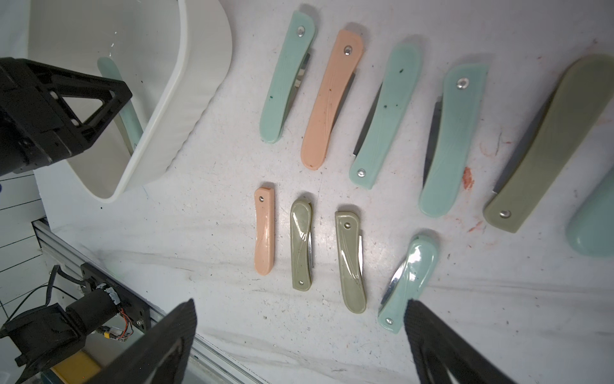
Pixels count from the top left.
In the gripper's camera frame, the direction toward the mint-green knife at (x=288, y=74) is up.
The forward offset of the mint-green knife at (x=288, y=74) from the gripper's fingertips along the gripper's pointing direction is 5.3 inches.
